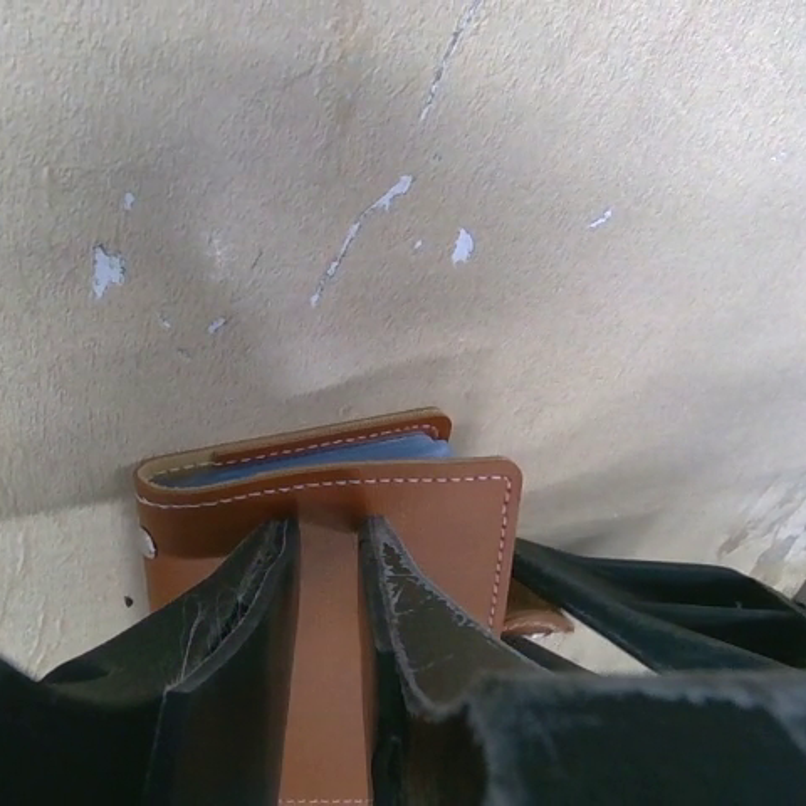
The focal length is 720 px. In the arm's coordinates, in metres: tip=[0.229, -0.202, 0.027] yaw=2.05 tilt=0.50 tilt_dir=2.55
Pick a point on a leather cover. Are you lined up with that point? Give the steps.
Leather cover: pixel (449, 499)
Going straight down, the gripper lands at: (325, 531)
Error right in the image: about 0.026 m
Error up in the image: about 0.004 m
Image right, in the arm's axes = (cos(yaw), sin(yaw)) = (cos(2.05), sin(2.05)) = (-0.461, 0.887)
Image up, in the arm's axes = (-sin(yaw), cos(yaw)) = (-0.887, -0.461)
Move = error right * image right + error up * image up = 0.026 * (-0.461, 0.887) + 0.004 * (-0.887, -0.461) = (-0.016, 0.021) m
New position = tip + move = (0.229, -0.202) + (-0.016, 0.021) = (0.213, -0.181) m
Length of the move = sqrt((-0.016)^2 + 0.021^2) = 0.026 m
Lined up (within 0.02 m)? 0.026 >= 0.02, so no
